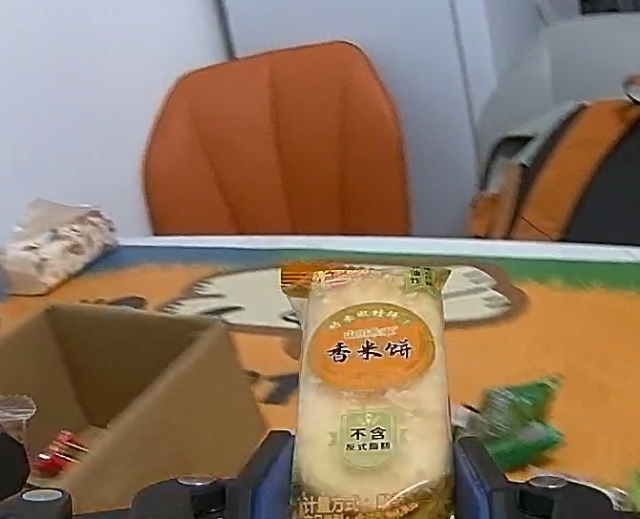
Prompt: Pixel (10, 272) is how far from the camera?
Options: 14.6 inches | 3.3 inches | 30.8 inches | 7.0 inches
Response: 30.8 inches

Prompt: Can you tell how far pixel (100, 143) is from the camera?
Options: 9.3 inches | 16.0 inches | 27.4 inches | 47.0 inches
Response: 47.0 inches

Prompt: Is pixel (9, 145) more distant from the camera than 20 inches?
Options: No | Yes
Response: Yes

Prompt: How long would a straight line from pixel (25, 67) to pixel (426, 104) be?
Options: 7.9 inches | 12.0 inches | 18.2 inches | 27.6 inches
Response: 27.6 inches

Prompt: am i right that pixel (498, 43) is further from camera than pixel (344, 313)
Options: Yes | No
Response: Yes

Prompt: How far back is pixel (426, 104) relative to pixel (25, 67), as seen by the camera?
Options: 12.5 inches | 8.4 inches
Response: 8.4 inches

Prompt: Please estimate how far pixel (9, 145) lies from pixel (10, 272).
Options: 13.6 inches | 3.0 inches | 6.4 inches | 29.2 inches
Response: 13.6 inches

